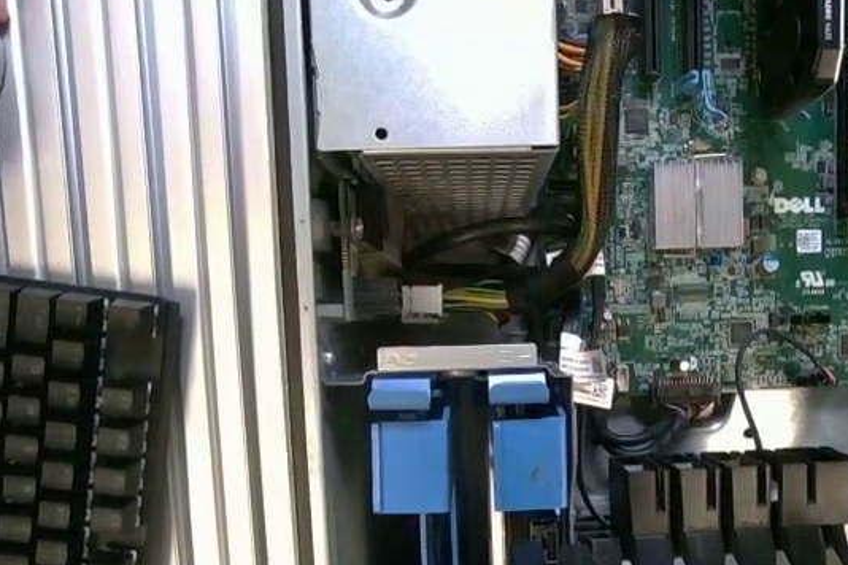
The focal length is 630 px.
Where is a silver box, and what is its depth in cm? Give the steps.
Position in the image: (434, 73)
Endpoints: (317, 107), (557, 102)
Span in pixels = √((557 - 317)² + (107 - 102)²) = 240 px
True span ≈ 6.2 cm
Distance = focal length · true span / span in pixels = 630 · 6.2 / 240 = 16.3 cm
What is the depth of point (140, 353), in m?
0.300
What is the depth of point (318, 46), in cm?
15.8
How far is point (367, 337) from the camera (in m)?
0.201
